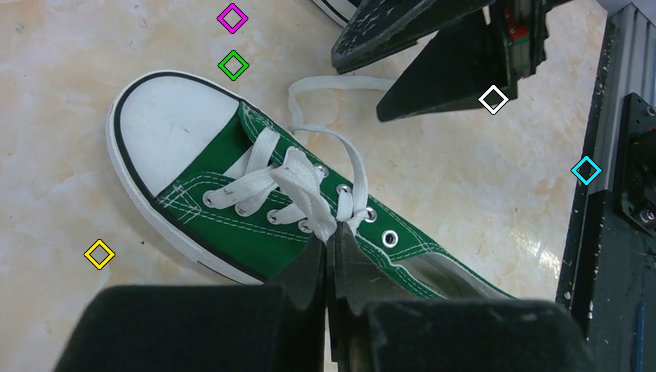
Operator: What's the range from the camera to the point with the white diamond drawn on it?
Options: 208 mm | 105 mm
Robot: 208 mm
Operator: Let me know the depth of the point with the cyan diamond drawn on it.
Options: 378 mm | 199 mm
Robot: 378 mm
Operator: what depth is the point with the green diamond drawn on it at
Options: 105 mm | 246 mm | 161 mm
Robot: 246 mm
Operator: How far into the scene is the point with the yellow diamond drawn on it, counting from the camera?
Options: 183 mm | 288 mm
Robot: 183 mm
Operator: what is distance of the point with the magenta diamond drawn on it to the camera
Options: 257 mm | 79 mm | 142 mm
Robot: 257 mm
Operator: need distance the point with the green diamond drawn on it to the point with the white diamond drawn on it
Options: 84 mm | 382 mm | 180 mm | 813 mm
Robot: 180 mm
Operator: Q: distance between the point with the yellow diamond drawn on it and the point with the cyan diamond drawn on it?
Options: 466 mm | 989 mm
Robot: 466 mm
